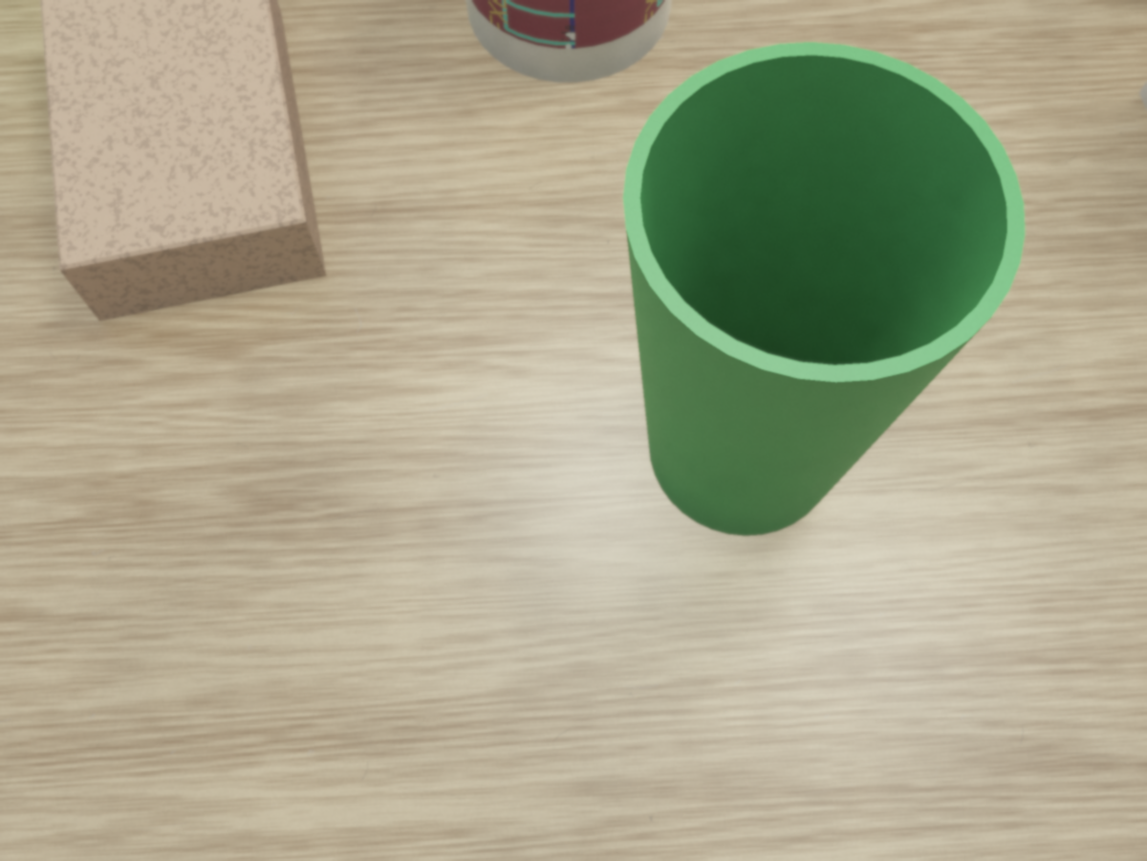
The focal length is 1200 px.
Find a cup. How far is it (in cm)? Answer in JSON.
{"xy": [805, 265], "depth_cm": 27.4}
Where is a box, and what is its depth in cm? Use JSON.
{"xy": [175, 152], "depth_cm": 31.4}
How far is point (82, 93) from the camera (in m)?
0.322
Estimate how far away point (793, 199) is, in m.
0.256
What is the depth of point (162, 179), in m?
0.311
